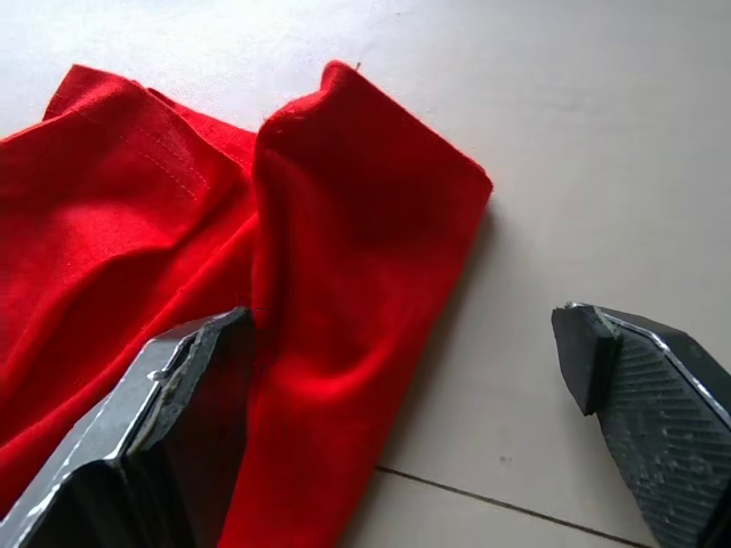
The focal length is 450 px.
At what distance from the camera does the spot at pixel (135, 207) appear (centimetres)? approx. 13.8 centimetres
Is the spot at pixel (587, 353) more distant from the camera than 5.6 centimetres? yes
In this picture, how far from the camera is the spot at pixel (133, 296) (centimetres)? approx. 12.3 centimetres
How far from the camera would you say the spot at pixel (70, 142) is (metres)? approx. 0.149 metres
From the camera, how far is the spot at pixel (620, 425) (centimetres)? approx. 7.9 centimetres
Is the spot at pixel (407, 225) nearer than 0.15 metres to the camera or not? yes
